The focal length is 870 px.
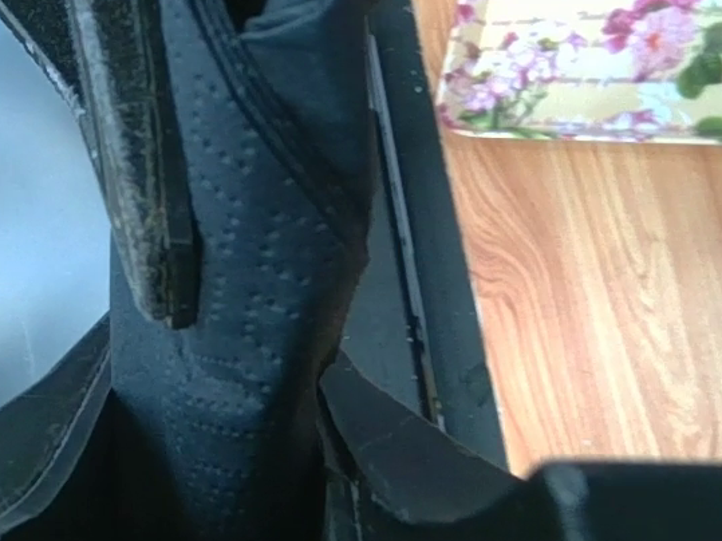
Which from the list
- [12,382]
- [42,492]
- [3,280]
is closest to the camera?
[42,492]

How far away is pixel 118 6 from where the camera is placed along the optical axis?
66 mm

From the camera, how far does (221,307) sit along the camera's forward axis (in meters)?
0.08

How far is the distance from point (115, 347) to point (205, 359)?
15mm

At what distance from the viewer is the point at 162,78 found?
0.224ft

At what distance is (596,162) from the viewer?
44.4cm

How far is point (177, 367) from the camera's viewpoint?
0.08 metres

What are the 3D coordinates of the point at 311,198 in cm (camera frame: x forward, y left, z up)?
(6.8, 0.4, 0.6)

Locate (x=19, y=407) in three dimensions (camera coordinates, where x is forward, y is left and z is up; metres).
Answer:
(0.093, 0.039, -0.016)

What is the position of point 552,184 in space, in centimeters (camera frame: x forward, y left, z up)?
(45.3, -9.3, 4.4)

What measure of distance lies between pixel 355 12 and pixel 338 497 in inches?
1.48

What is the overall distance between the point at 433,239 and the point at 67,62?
39.7 cm

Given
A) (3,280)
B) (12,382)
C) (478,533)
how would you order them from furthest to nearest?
1. (3,280)
2. (12,382)
3. (478,533)

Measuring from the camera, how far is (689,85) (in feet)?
1.39

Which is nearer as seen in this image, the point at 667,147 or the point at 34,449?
the point at 34,449

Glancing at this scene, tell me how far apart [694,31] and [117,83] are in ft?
1.34

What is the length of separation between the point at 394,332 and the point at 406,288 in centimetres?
2.6

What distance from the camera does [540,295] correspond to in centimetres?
44.3

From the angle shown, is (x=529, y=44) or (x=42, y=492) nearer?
(x=42, y=492)

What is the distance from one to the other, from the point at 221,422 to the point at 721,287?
0.36m

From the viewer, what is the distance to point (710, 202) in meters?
0.41

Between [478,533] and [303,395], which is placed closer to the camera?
[478,533]

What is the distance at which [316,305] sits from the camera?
0.07 m
